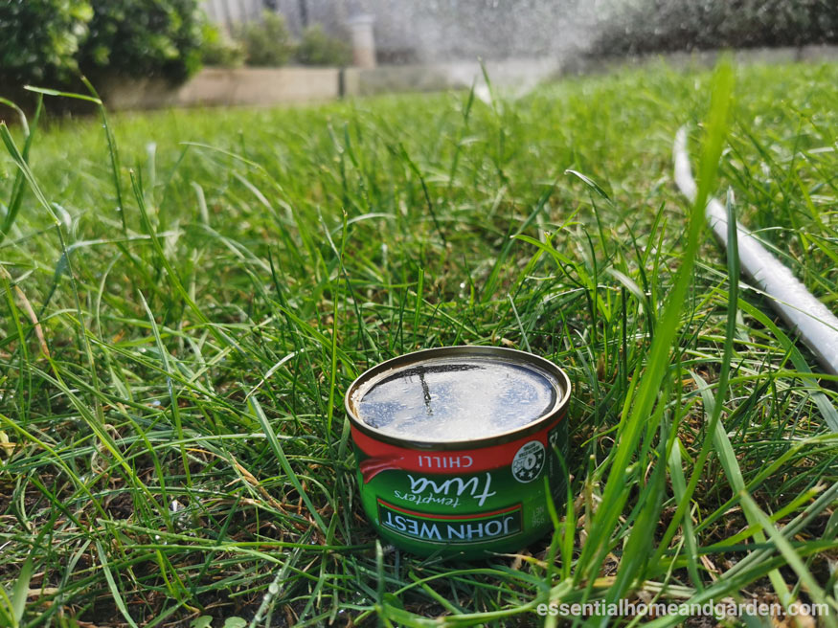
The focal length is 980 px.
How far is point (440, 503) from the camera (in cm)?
27.2
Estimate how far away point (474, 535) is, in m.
0.273
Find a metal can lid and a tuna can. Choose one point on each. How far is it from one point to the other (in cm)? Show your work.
Metal can lid: pixel (456, 394), depth: about 30.3 cm
Tuna can: pixel (461, 448), depth: about 26.6 cm
Difference in the image plane: about 1.2 cm
Depth difference = 30.3 - 26.6 = 3.7 cm
Distance = sqrt(difference in the image plane^2 + depth difference^2) = sqrt(1.2^2 + 3.7^2) = 3.9 cm
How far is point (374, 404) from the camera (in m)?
0.301
